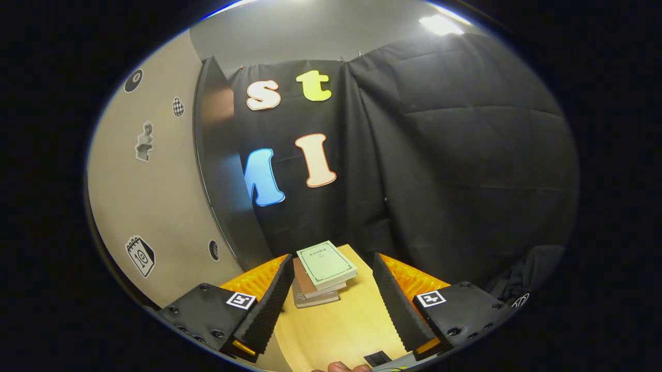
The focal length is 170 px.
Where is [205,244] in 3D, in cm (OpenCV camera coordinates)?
(-23.0, 11.3, 22.2)

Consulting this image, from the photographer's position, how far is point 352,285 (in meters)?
0.548

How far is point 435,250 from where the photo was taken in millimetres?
631

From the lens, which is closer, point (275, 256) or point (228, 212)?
point (228, 212)

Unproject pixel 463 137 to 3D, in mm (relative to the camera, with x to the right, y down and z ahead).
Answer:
(535, -244, 486)

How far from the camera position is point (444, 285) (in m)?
0.074

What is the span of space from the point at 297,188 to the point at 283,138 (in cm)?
31.1

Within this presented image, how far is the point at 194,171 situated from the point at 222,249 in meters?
0.189

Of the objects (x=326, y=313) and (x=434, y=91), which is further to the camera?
(x=434, y=91)

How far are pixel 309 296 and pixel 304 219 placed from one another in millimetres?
470

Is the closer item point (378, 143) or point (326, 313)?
point (326, 313)

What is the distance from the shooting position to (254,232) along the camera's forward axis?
516 millimetres

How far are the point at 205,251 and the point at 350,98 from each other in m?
1.059

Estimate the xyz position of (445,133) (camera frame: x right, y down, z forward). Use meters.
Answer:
(0.483, -0.272, 0.546)

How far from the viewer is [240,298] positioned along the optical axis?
0.204 ft

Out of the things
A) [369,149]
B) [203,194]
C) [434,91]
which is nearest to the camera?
[203,194]

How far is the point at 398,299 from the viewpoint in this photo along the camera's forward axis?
74mm

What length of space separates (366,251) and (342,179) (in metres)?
0.525

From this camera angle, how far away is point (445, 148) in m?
0.563

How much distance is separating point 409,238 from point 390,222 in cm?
16.2

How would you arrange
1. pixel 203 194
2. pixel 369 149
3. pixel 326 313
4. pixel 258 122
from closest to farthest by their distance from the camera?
pixel 203 194 < pixel 326 313 < pixel 258 122 < pixel 369 149

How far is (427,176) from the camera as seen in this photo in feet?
2.135

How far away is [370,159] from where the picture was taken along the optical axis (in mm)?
890
